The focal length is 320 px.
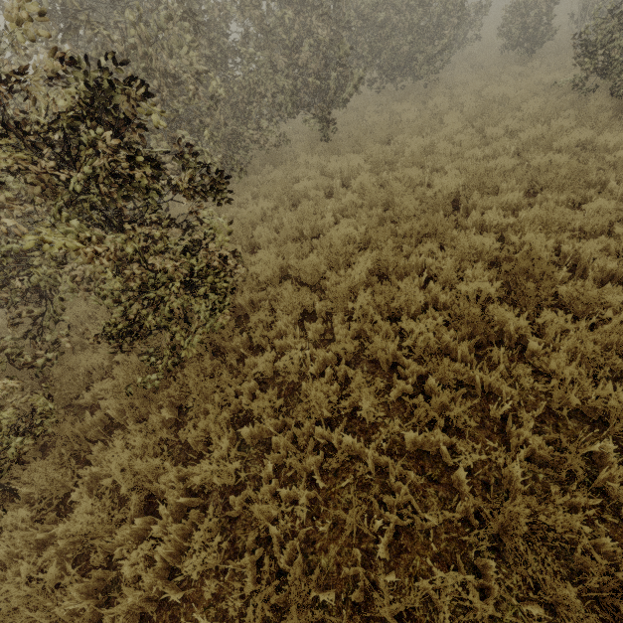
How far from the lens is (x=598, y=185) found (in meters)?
6.38

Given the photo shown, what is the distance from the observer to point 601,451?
10.1 feet

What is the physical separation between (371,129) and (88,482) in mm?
12543

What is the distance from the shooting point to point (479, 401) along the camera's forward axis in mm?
3802

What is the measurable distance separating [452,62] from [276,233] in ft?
54.6

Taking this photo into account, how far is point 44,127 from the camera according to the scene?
101 inches

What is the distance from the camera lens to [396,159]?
886 centimetres

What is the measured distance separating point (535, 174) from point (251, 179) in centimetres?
715

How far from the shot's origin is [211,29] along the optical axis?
800 centimetres

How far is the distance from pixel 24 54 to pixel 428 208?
710cm

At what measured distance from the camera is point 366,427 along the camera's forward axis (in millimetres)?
3858

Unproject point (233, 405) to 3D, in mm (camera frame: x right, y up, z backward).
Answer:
(-1055, -1269, -4272)

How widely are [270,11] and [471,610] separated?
12009 mm

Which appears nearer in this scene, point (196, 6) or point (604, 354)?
point (604, 354)

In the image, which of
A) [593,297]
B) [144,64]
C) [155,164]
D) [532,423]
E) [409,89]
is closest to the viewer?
[155,164]

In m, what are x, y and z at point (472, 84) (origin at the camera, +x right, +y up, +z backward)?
(5.96, 8.39, -11.76)

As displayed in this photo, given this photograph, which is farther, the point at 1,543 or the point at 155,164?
the point at 1,543

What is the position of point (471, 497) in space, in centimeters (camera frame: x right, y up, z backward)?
(138, -161, -275)

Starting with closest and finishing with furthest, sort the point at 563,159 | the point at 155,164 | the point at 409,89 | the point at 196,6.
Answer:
the point at 155,164, the point at 563,159, the point at 196,6, the point at 409,89

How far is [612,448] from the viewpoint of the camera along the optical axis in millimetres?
2986

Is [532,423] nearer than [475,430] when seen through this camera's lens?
Yes

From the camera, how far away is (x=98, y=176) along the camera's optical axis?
93.5 inches

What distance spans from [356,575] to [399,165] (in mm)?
8812
